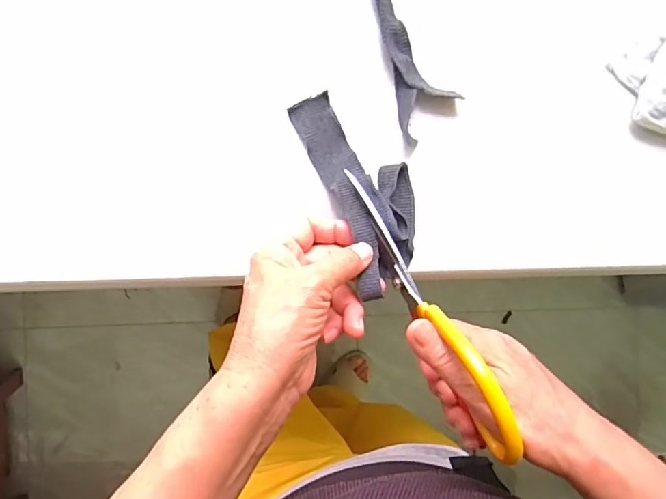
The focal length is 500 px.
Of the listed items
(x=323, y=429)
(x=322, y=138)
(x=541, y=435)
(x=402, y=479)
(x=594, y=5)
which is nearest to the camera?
(x=541, y=435)

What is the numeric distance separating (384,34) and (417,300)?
0.191m

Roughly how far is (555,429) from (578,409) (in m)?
0.019

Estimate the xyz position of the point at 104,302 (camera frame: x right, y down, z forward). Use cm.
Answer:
(-55.0, 12.8, 119.2)

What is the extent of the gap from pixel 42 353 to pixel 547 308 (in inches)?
51.30

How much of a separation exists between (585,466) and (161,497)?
0.220 metres

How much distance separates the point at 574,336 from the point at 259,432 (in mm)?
1316

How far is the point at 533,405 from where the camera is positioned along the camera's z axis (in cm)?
27.4

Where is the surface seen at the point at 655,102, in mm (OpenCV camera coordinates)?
(241, -109, 383)

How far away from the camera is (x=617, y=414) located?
1442 millimetres

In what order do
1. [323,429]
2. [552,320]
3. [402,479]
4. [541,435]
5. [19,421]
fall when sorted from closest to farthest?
1. [541,435]
2. [402,479]
3. [323,429]
4. [19,421]
5. [552,320]

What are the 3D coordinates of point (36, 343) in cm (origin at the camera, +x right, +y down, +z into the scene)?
(-70.6, 22.6, 117.2)

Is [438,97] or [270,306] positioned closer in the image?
[270,306]

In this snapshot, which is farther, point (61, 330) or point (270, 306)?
point (61, 330)

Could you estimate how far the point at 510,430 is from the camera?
262mm

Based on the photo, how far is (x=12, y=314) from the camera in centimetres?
114.6

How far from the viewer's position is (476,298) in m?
1.373

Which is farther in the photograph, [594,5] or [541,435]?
[594,5]

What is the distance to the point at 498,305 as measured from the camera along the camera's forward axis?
1375mm

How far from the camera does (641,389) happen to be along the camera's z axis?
4.730ft

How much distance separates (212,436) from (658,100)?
15.37 inches

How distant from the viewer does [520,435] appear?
265 millimetres

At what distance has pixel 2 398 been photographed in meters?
1.125
